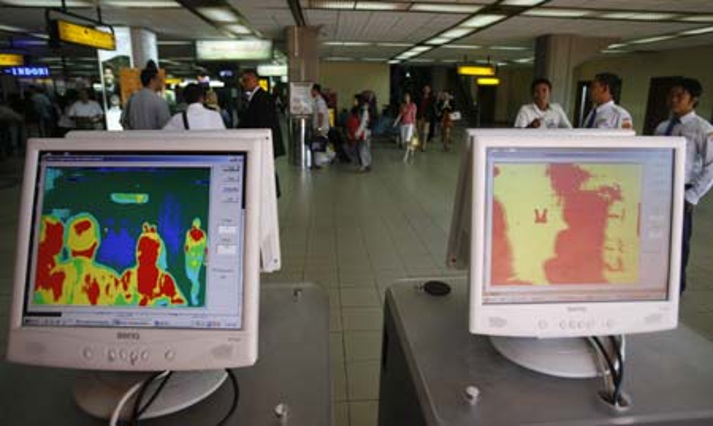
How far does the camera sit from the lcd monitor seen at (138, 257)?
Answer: around 93.5cm
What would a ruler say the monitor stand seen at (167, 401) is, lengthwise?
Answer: around 25.1cm
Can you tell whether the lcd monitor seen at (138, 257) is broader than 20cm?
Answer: yes
